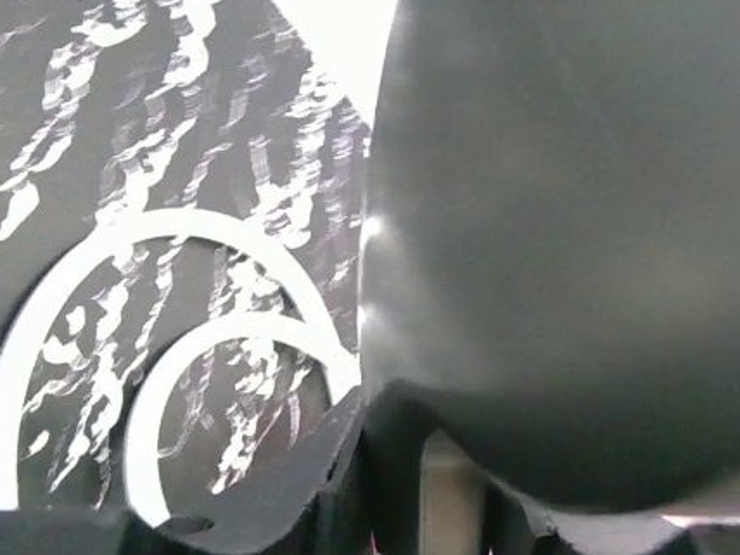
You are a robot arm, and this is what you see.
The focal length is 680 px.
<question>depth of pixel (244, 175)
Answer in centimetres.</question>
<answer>53.1 centimetres</answer>
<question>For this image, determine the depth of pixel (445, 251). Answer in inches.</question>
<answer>3.0 inches</answer>
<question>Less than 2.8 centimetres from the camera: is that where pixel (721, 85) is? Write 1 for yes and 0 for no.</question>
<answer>0</answer>
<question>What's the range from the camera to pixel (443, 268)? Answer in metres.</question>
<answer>0.077 metres</answer>
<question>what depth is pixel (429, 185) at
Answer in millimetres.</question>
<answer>78 millimetres</answer>
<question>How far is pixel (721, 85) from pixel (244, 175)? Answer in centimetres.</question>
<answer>50.0 centimetres</answer>
